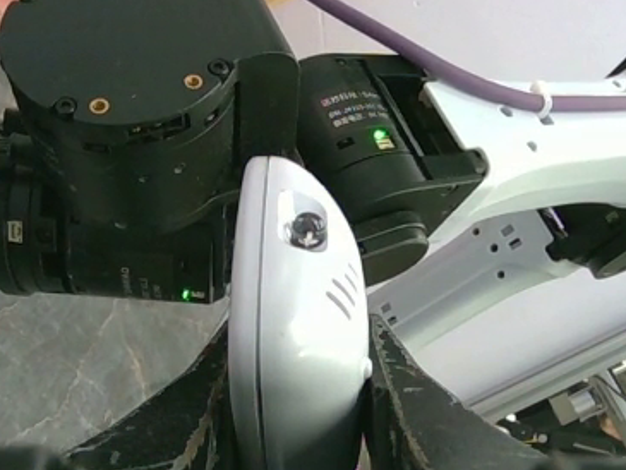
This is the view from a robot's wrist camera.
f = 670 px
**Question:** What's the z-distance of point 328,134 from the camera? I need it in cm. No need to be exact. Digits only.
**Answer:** 23

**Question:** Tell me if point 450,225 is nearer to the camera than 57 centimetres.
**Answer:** yes

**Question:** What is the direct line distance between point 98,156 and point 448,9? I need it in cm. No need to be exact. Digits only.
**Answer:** 70

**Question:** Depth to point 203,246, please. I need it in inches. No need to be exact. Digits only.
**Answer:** 8

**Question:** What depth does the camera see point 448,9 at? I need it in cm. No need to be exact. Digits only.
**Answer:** 78

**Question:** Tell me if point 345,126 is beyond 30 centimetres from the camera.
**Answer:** no

